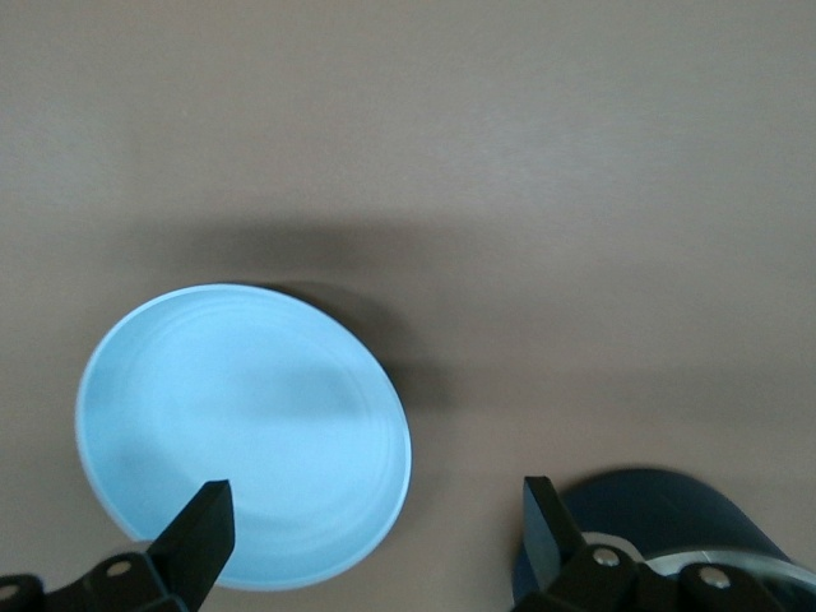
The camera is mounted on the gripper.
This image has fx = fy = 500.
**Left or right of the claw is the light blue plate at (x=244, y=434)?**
left

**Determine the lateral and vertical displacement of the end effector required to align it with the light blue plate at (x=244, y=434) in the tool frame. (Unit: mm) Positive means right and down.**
(-94, 37)

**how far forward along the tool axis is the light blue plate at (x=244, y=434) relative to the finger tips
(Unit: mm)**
146

